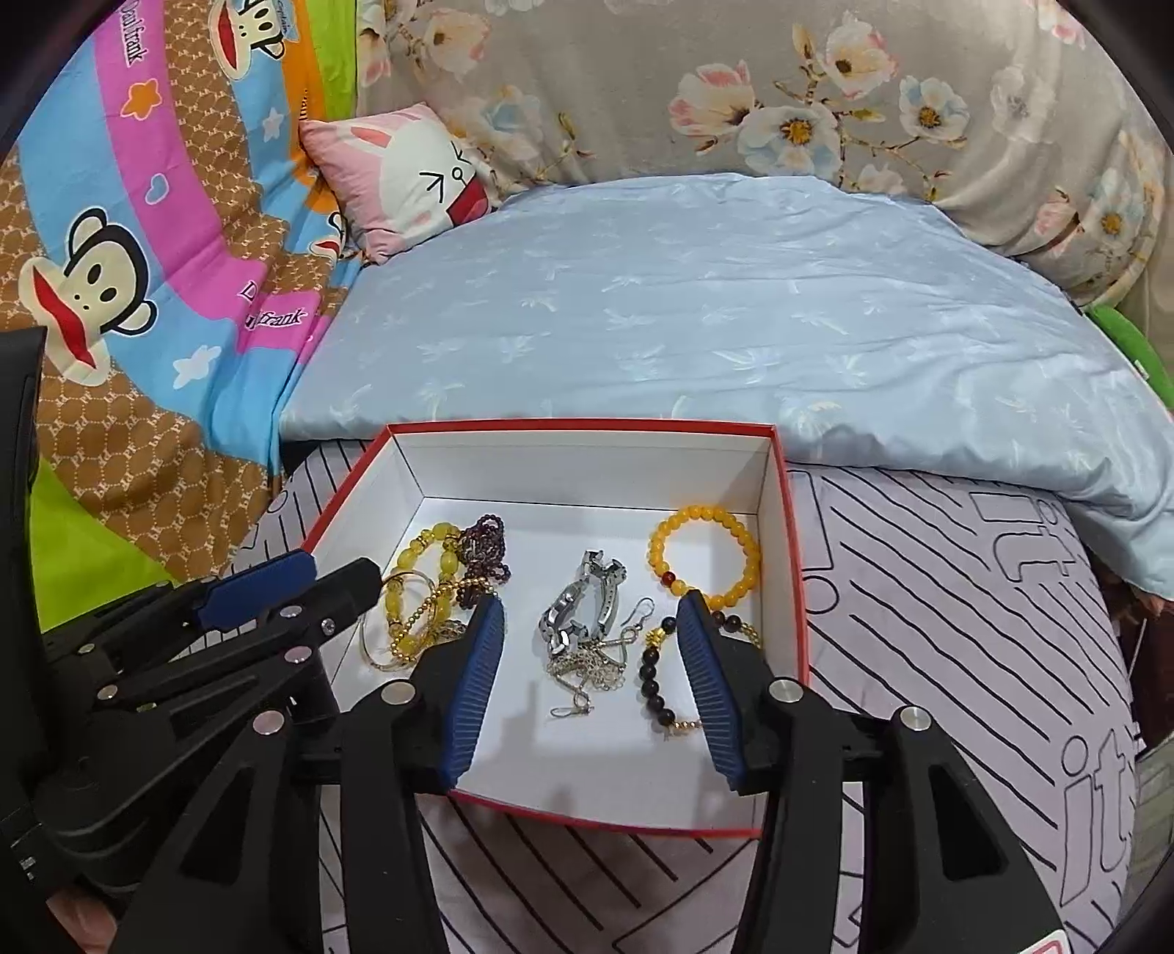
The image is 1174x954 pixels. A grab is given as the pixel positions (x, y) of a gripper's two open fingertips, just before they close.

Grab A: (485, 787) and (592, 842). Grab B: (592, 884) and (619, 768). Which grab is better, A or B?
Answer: B

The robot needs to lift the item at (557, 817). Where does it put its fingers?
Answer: [[606, 861], [617, 794]]

